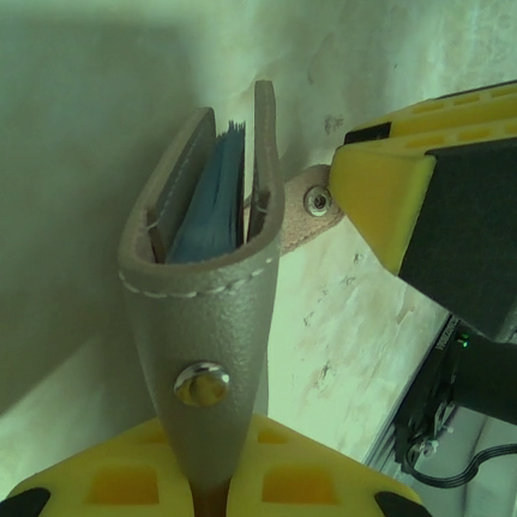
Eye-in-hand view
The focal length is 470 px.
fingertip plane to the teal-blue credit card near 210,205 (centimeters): 0.6
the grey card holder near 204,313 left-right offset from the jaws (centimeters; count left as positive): 0.1
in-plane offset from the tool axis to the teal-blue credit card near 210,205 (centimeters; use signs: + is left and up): (0.0, 4.7)
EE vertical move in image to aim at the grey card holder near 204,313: up
